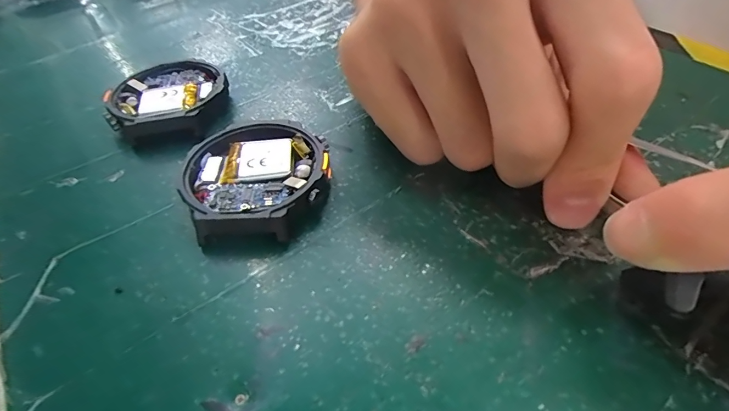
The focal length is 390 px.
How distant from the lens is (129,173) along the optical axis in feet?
0.486

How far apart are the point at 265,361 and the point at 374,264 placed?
0.039m

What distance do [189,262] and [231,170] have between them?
3.4 centimetres

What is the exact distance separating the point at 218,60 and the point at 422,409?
194 millimetres

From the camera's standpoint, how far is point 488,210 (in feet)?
0.414

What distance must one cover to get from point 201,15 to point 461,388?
0.265 meters

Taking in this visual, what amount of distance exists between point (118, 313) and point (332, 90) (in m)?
0.122

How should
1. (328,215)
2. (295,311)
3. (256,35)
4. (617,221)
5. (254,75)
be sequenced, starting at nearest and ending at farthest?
(617,221)
(295,311)
(328,215)
(254,75)
(256,35)

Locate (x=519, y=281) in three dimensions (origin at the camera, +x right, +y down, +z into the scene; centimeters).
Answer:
(4.3, 2.1, 11.0)

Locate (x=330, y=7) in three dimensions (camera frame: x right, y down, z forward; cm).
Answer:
(-2.2, -12.4, 24.8)

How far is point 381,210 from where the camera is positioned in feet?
0.425

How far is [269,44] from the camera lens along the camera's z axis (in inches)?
8.56

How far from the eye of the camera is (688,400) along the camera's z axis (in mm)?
87

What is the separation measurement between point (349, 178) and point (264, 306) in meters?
0.055

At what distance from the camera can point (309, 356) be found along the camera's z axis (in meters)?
0.098

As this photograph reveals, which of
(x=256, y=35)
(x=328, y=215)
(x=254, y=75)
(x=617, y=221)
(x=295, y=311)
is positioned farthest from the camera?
(x=256, y=35)

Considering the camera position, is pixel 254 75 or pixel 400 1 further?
pixel 254 75

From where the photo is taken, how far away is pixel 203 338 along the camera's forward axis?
0.334ft

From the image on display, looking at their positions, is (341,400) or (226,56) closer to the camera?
(341,400)

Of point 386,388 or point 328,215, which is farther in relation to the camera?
point 328,215

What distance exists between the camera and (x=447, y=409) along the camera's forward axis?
8.9 cm

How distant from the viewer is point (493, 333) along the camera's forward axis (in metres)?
0.100

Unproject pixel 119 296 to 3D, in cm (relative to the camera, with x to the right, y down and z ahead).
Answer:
(-6.9, 2.6, 11.1)
